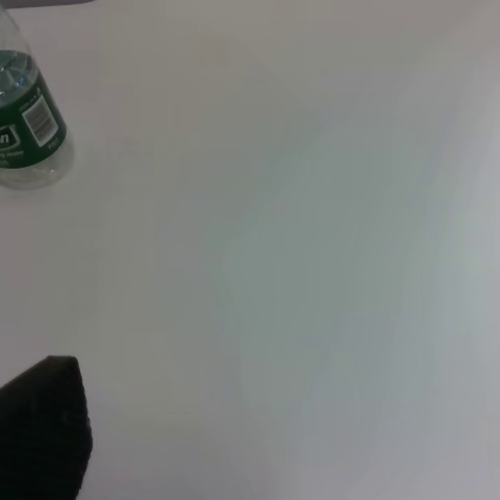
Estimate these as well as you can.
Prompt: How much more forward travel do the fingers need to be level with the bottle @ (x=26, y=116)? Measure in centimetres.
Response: About 28.5 cm, forward only.

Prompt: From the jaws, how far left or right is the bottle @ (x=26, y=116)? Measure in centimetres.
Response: Should be 18.6 cm left.

